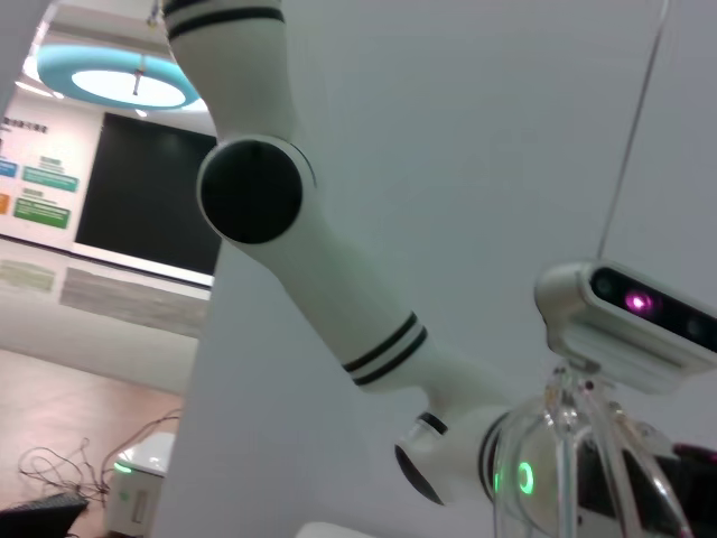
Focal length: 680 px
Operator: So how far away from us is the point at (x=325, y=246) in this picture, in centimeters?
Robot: 36.7 centimeters
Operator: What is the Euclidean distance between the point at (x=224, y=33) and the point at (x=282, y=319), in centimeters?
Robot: 40.9 centimeters
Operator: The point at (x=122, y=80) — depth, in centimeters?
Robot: 315.6 centimeters
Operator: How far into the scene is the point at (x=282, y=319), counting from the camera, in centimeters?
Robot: 72.2 centimeters
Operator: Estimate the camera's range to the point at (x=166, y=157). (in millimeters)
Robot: 3873 millimeters
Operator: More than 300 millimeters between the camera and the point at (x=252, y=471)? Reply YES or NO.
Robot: YES
